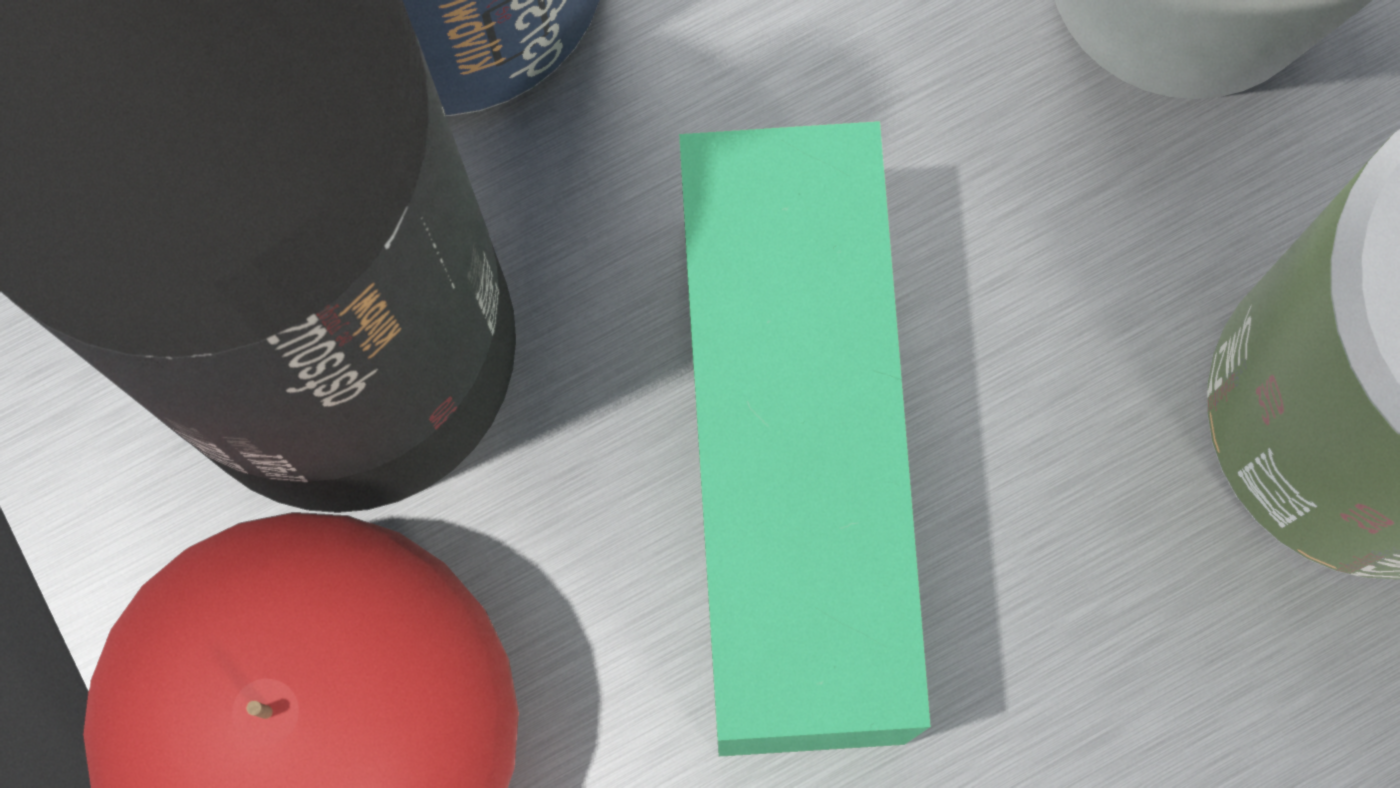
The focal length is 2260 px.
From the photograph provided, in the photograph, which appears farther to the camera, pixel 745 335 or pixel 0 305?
pixel 0 305

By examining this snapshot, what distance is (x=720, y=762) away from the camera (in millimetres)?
474

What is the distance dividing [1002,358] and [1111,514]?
0.135ft

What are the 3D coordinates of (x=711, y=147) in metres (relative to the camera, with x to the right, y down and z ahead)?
(0.002, -0.048, 0.439)

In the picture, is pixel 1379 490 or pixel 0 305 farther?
pixel 0 305

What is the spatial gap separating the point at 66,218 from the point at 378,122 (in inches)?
1.77

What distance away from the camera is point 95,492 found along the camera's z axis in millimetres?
488

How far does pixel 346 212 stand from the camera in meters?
0.32

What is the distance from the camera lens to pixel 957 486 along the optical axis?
0.49 m

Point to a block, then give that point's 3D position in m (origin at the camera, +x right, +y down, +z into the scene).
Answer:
[802,441], at (0.019, 0.009, 0.427)

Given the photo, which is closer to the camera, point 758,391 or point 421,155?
point 421,155

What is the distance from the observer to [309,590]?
41.1 cm

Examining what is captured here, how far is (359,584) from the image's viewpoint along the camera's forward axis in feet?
1.36

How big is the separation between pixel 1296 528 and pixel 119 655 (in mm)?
235

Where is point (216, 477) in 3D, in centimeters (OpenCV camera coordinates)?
(-10.5, 1.8, 48.8)

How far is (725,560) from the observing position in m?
0.42

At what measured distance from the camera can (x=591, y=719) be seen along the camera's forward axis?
1.563 feet

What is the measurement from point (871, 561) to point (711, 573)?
0.098 ft
